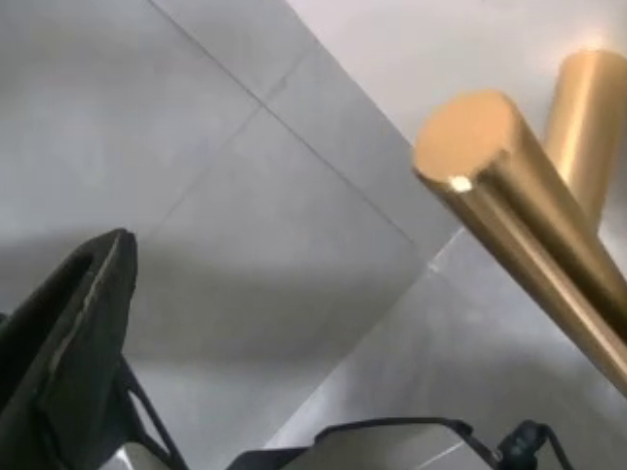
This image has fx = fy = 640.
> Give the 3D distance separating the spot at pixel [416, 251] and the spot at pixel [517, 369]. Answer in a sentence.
The spot at pixel [416, 251] and the spot at pixel [517, 369] are 20.6 centimeters apart.
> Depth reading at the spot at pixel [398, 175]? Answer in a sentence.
Along the camera's viewing axis, the spot at pixel [398, 175] is 77.6 centimeters out.
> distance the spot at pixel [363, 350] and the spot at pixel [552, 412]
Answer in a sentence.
The 3D distance between the spot at pixel [363, 350] and the spot at pixel [552, 412] comes to 28.3 centimeters.
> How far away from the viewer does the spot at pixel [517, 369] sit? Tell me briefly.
The spot at pixel [517, 369] sits 82.2 centimeters from the camera.
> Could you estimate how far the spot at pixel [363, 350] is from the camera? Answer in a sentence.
The distance from the camera to the spot at pixel [363, 350] is 93.4 centimeters.
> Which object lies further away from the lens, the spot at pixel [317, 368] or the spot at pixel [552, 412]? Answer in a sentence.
In this photo, of the spot at pixel [317, 368] and the spot at pixel [552, 412], the more distant one is the spot at pixel [317, 368].
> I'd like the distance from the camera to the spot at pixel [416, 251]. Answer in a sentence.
The camera's distance to the spot at pixel [416, 251] comes out to 86.2 centimeters.
